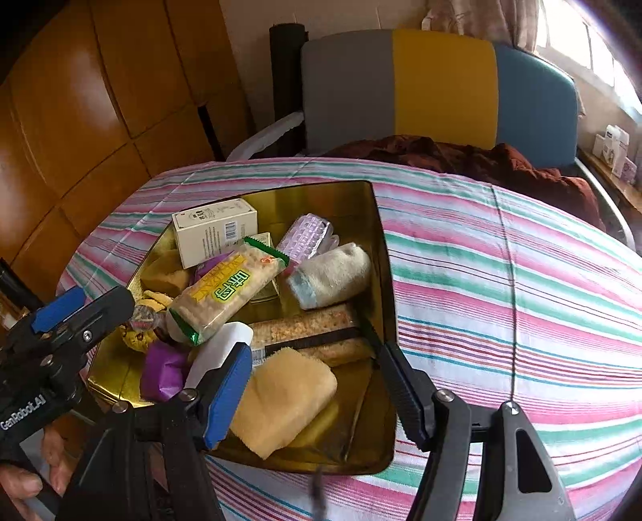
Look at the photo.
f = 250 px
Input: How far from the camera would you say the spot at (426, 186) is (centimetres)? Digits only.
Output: 31.2
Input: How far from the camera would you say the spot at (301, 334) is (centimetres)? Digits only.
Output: 19.0
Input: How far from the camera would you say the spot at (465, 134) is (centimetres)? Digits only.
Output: 61.4
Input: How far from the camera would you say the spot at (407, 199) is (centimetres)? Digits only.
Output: 29.8
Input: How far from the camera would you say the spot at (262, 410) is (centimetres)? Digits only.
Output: 12.0
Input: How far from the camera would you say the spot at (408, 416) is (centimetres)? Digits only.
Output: 7.3
